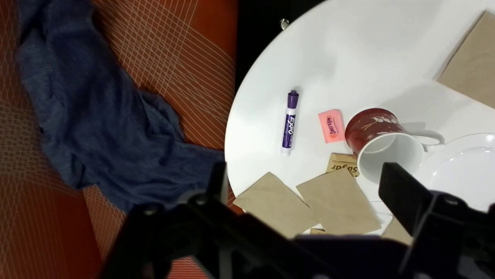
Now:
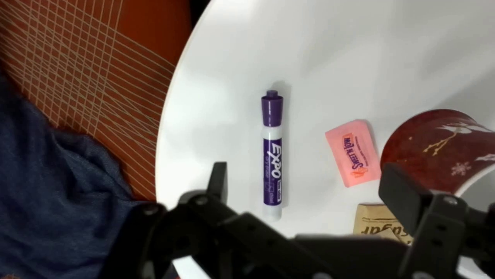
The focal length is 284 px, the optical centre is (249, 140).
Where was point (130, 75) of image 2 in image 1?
[193, 57]
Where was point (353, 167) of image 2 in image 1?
[330, 133]
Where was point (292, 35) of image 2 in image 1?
[307, 64]
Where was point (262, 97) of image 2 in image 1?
[288, 93]
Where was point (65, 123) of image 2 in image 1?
[145, 85]
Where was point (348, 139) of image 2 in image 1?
[329, 118]
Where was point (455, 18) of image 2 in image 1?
[387, 65]
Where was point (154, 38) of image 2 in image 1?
[213, 33]
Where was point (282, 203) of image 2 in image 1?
[291, 147]
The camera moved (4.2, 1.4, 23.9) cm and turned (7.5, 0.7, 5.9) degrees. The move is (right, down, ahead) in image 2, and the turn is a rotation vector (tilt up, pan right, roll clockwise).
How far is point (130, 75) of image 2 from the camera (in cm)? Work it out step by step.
In image 1: (193, 57)
Lens distortion: small
With the camera's turn undone = (193, 57) rotated by (-7.5, -0.7, -5.9) degrees = (185, 102)
Parallax in x = 185 - 130 = 55 px
Pixels from centre = 185 - 249 = -64 px
Depth = (focal length × move right - pixels from centre × move ahead) / parallax = (284 × 4.2 - (-64) × 23.9) / 55 = (1192.8 - (-1529.6)) / 55 = 2722.4 / 55 = 49.5 cm
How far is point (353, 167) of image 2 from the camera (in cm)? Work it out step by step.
In image 1: (330, 133)
Lens distortion: small
With the camera's turn undone = (330, 133) rotated by (-7.5, -0.7, -5.9) degrees = (327, 162)
Parallax in x = 327 - 353 = -26 px
Pixels from centre = 327 - 249 = 78 px
Depth = (focal length × move right - pixels from centre × move ahead) / parallax = (284 × 4.2 - 78 × 23.9) / (-26) = (1192.8 - 1864.2) / (-26) = -671.4 / (-26) = 25.8 cm
